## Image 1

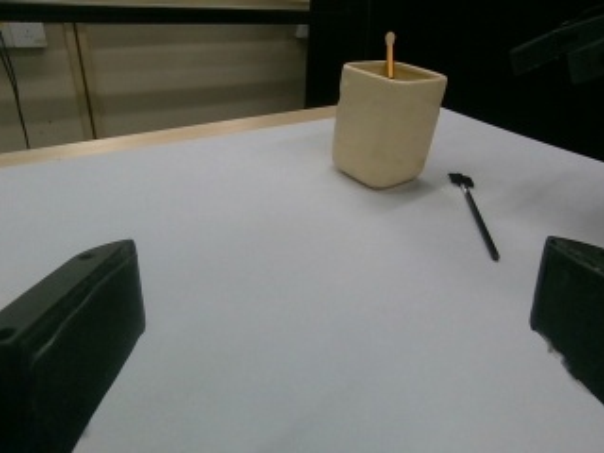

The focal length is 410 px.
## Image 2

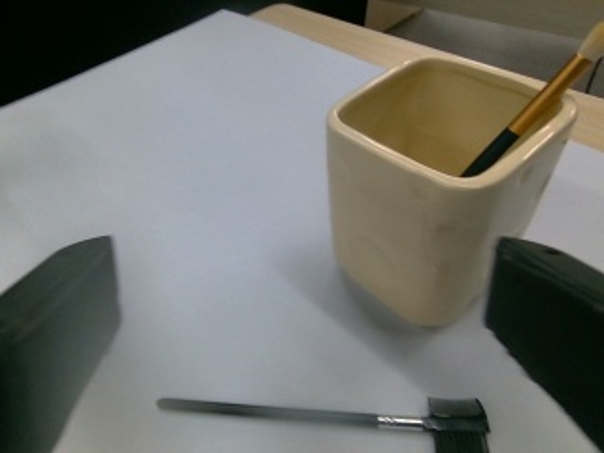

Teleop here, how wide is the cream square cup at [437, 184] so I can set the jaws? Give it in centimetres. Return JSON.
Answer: {"result_cm": 10.5}
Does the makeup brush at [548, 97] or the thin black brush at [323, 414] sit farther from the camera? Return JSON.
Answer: {"result": "thin black brush"}
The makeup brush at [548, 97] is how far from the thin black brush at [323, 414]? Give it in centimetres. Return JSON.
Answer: {"result_cm": 17.4}
